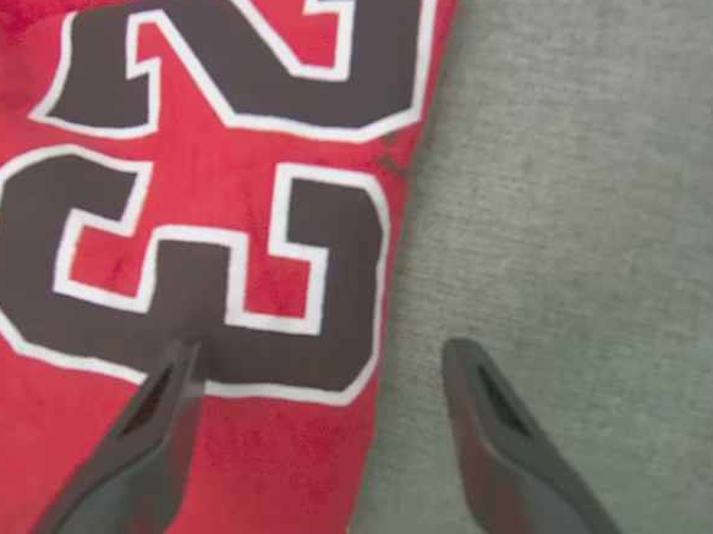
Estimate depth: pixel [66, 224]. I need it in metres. 0.114 m
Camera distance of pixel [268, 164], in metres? 0.114 m
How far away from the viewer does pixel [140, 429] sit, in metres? 0.081 m
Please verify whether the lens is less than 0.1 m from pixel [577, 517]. yes
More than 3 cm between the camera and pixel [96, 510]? yes
